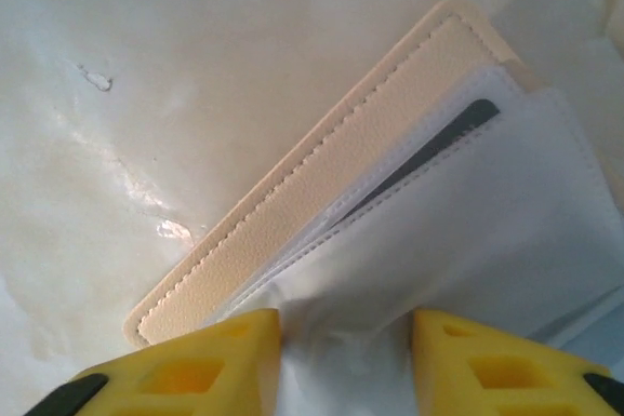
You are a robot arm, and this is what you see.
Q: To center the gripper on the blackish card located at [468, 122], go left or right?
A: Right.
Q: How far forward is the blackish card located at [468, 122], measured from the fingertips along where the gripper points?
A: 0.4 in.
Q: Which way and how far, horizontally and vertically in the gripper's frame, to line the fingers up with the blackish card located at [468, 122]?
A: Right by 0.9 in / up by 1.8 in.
